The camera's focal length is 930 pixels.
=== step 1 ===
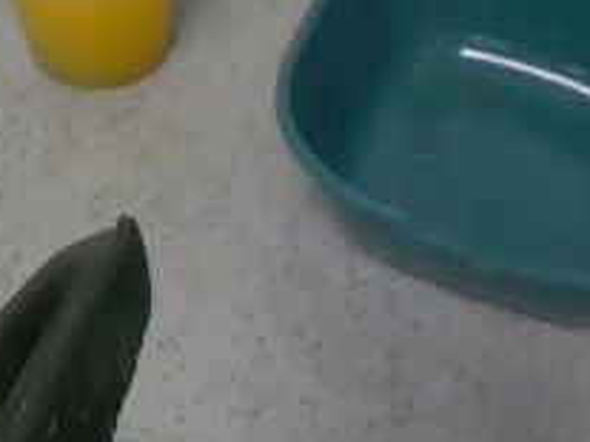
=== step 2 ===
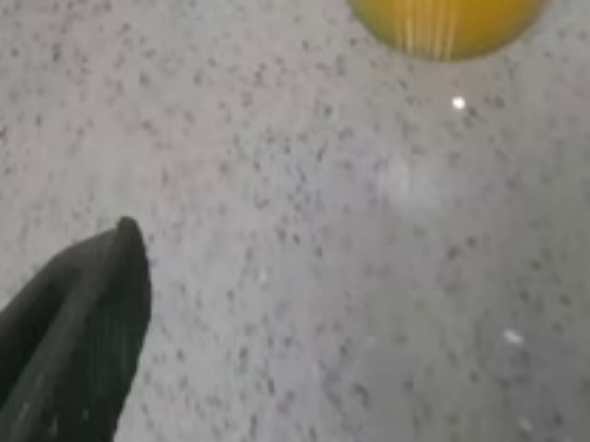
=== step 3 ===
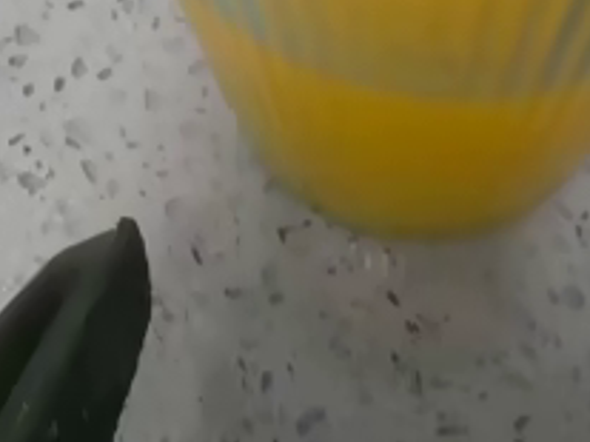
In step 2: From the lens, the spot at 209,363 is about 28.1cm away.
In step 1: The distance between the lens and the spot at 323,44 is 42.4cm.
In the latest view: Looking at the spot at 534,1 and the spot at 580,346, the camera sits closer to the spot at 534,1.
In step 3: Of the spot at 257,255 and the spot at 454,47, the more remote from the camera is the spot at 257,255.
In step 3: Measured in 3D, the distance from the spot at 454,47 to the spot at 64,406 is 5.5cm.
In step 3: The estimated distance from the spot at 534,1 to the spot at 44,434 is 6.4cm.
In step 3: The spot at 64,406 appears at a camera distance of 10.1cm.
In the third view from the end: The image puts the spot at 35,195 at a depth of 45.2cm.
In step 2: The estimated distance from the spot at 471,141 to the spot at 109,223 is 11.8cm.
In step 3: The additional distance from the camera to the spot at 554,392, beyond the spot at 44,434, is 6.0cm.
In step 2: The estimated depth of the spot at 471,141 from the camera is 30.1cm.
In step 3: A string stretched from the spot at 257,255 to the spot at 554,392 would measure 5.8cm.
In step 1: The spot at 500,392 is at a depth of 39.7cm.
